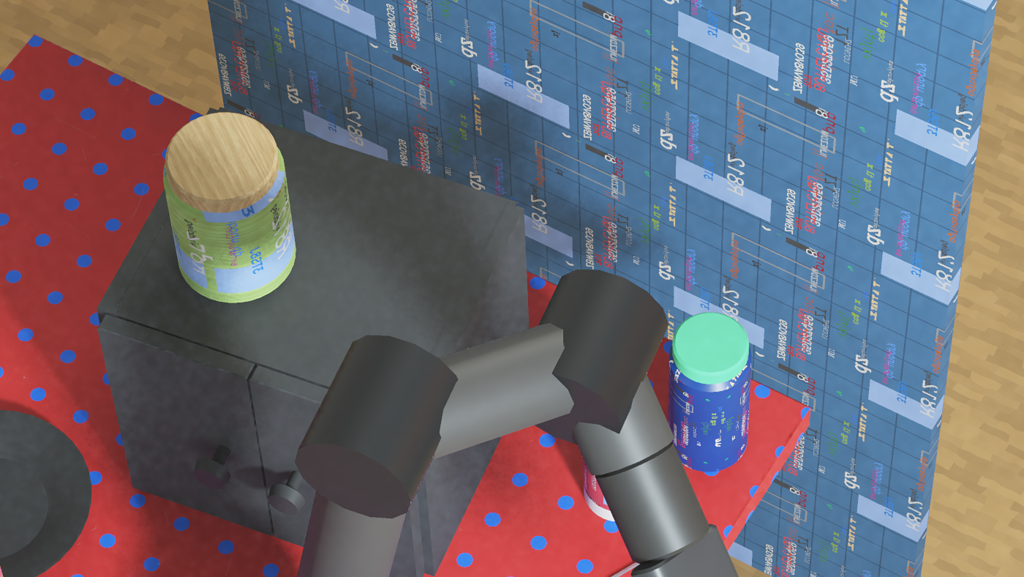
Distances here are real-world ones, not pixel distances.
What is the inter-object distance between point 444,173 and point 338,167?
2.213 feet

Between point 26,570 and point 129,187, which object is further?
point 129,187

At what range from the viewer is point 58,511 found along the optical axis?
2.78 meters

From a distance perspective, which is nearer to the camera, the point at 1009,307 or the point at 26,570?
the point at 26,570

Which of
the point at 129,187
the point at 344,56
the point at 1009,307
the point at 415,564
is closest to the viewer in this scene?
the point at 415,564

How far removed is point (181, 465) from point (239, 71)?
0.76 m

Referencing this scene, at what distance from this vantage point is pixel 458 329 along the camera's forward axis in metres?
2.60

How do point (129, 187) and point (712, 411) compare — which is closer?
point (712, 411)

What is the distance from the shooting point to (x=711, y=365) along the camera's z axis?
8.785 feet

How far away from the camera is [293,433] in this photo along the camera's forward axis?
8.594 ft

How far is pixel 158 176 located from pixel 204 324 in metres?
0.38

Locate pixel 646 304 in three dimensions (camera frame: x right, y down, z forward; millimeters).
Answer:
(87, 10, 2338)

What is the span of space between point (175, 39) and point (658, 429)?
1.77 metres

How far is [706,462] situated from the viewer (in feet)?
9.09

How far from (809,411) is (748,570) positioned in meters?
0.80

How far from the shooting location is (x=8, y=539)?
2.77 metres

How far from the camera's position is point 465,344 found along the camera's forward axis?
8.586 feet

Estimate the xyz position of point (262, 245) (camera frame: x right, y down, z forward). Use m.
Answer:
(-0.176, -0.030, 2.565)

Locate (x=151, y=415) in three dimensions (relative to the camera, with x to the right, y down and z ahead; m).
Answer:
(-0.266, 0.094, 2.685)

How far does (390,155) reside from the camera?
133.17 inches

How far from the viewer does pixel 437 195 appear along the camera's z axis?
266.5 centimetres

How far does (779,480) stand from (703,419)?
74.0 cm

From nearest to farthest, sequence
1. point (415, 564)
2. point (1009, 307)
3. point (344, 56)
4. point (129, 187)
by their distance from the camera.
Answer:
point (415, 564)
point (129, 187)
point (344, 56)
point (1009, 307)
